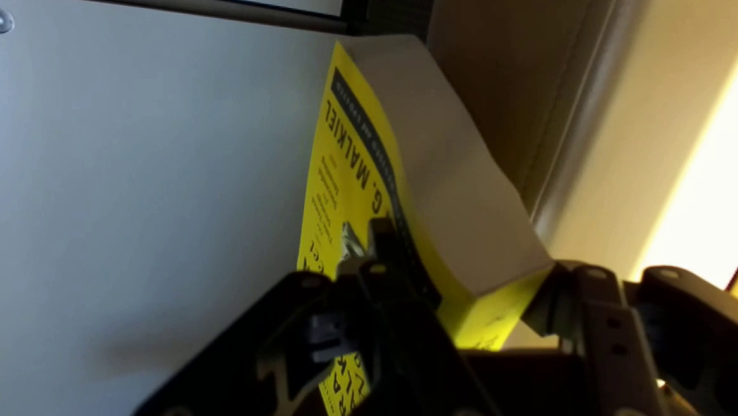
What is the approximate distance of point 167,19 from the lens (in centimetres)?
120.4

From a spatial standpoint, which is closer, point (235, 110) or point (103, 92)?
point (103, 92)

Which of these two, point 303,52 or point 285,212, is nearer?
point 303,52

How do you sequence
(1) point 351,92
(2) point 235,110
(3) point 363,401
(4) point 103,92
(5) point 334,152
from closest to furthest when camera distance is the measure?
1. (3) point 363,401
2. (1) point 351,92
3. (5) point 334,152
4. (4) point 103,92
5. (2) point 235,110

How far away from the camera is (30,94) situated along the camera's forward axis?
3.662 feet

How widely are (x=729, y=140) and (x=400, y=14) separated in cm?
122.9

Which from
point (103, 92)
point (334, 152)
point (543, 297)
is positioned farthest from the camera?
point (103, 92)

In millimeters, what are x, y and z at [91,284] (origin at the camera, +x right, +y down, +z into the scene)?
(-858, 237, 1414)

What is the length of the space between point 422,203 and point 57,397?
187.2cm

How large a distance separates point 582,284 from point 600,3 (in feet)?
0.321

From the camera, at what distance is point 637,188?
21.0 cm

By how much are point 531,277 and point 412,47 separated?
11.1 centimetres

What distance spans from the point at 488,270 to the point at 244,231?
156.7 centimetres

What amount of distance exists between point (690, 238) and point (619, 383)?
247mm

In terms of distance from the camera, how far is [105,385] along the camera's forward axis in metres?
1.627

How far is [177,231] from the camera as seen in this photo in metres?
1.491

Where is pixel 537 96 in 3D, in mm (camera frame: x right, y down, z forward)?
(65, -43, 179)

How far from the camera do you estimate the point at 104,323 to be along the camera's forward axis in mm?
1502

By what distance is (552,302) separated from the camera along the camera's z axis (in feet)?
0.348

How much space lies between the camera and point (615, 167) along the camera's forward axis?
0.192 metres

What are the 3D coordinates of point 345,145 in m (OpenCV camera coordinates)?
(-0.010, -0.027, 0.200)

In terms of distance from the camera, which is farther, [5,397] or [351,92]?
[5,397]

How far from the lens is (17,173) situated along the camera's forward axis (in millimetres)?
1180
